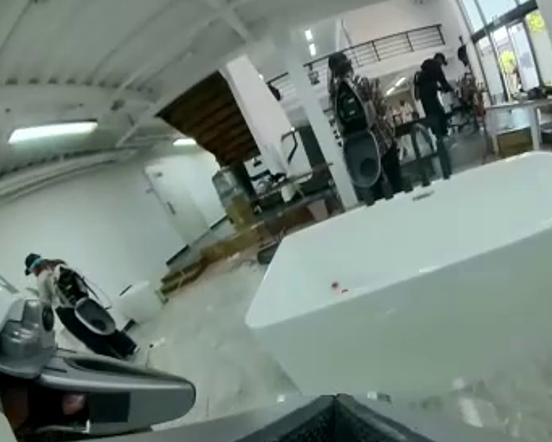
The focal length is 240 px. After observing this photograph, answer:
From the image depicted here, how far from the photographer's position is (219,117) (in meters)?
4.769

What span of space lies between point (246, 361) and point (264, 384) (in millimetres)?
325

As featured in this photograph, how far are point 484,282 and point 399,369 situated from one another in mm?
391

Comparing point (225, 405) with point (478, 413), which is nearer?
point (478, 413)

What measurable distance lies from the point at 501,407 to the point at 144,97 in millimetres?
4934

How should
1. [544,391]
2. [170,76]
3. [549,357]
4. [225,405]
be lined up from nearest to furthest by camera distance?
[544,391], [549,357], [225,405], [170,76]

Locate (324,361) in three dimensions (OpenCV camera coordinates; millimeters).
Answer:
(137, 430, 661)

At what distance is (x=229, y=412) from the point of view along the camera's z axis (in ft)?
3.709

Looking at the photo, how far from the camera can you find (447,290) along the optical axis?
50.3 cm

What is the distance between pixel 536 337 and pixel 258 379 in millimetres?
1407

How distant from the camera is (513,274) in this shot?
0.441 m

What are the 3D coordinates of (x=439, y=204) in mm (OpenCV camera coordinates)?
(762, -107, 1012)

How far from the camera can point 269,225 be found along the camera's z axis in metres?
4.196

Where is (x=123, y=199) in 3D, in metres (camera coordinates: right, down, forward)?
(-3.145, -0.521, 4.989)

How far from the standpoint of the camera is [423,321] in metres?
0.544

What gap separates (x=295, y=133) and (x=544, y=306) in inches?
156.43

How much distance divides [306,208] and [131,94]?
122.25 inches

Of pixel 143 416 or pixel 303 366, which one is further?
pixel 303 366

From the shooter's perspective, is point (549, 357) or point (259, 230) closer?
point (549, 357)

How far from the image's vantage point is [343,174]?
11.636 ft

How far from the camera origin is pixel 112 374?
0.410 feet

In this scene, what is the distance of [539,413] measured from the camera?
33.1cm

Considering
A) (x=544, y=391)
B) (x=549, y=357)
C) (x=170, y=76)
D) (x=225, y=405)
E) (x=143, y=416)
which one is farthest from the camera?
(x=170, y=76)
